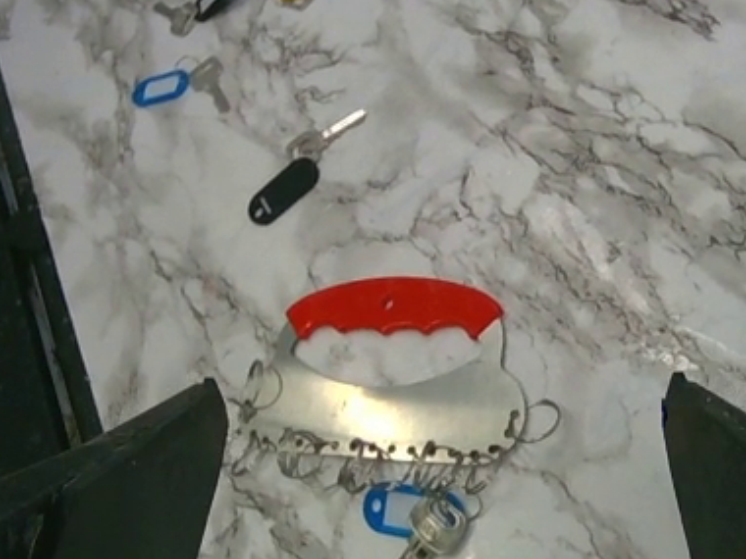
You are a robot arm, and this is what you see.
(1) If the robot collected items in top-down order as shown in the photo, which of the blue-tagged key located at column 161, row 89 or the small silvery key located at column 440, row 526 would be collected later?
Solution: the small silvery key
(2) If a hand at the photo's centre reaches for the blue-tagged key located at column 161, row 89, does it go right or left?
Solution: left
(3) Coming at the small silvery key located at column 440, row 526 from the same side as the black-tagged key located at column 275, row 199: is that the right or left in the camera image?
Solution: left
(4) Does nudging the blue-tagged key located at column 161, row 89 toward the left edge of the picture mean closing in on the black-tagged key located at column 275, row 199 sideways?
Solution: no
